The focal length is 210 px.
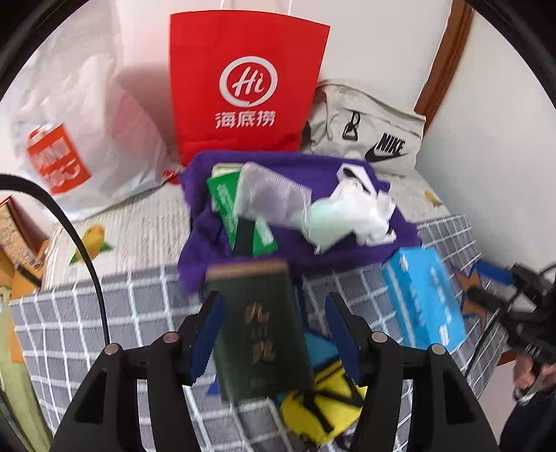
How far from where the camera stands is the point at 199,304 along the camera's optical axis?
0.709 ft

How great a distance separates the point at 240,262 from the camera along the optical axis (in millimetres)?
195

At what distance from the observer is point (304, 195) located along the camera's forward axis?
0.967 feet

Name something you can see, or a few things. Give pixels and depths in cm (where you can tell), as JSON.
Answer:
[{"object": "grey mesh pouch", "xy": [268, 195]}, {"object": "grey Nike bag", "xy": [375, 129], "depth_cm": 35.3}, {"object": "red paper bag", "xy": [243, 90], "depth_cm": 25.3}, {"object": "dark green pack", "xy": [261, 334], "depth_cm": 16.0}, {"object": "white plastic bag", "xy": [80, 115]}, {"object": "green packet", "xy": [222, 198], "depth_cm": 27.1}]

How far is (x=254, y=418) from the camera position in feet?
0.53

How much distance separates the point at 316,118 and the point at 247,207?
0.808 ft

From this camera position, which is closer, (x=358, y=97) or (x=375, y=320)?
(x=375, y=320)

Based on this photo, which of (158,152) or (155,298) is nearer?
(155,298)

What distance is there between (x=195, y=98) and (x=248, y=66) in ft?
0.29

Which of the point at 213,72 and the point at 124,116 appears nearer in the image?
the point at 124,116

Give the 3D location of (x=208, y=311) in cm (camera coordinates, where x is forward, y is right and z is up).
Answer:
(9.5, -3.1, -3.3)

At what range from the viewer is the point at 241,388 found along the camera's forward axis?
13.4cm

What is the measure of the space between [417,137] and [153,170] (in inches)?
23.02

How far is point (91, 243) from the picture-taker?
0.23 m

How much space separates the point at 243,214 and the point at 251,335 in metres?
0.15

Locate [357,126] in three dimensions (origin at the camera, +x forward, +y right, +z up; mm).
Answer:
(352, 162, 226)

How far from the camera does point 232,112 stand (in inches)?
10.98

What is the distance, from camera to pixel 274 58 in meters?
0.22
